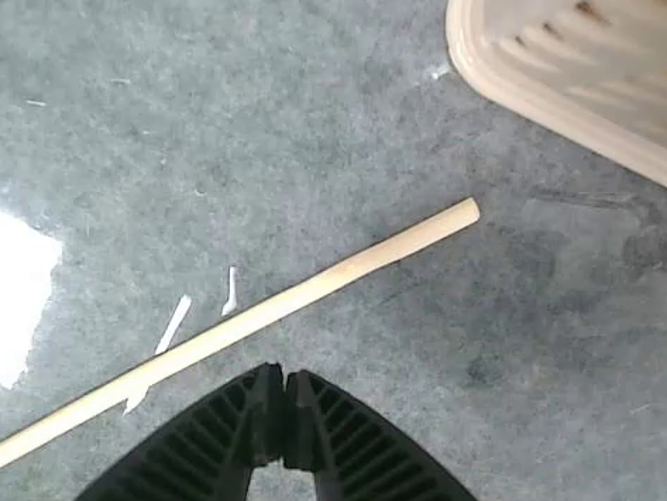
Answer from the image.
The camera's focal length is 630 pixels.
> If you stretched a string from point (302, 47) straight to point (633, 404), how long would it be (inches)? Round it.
5
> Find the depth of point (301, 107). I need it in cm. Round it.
15
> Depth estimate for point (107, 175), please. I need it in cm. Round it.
16
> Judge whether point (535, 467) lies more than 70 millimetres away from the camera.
yes
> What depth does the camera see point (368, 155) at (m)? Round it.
0.16
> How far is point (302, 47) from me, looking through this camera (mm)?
152
